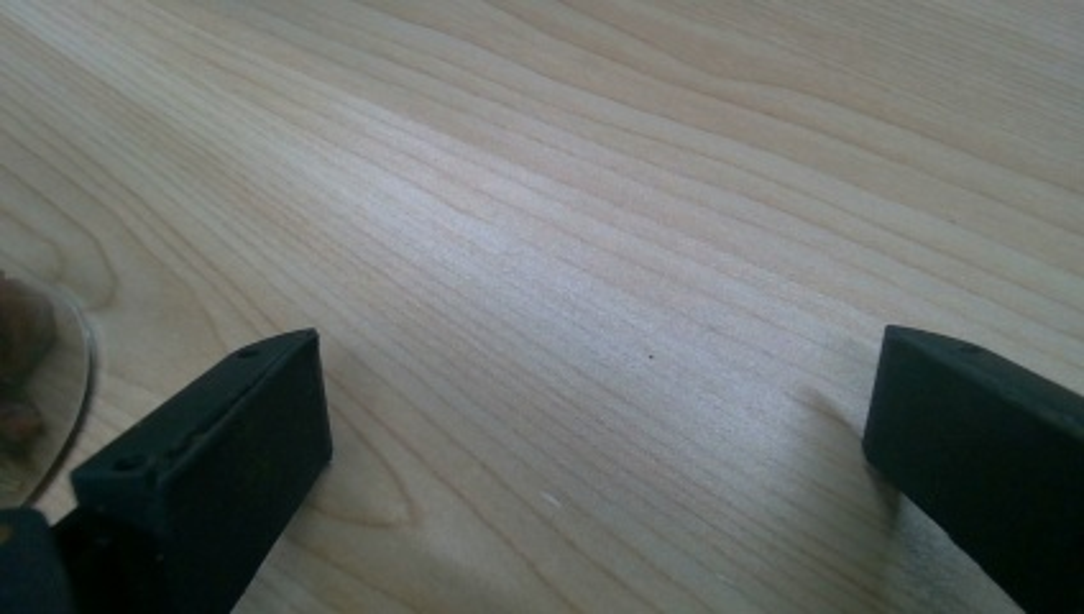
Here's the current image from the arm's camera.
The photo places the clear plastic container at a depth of 10.4 cm.
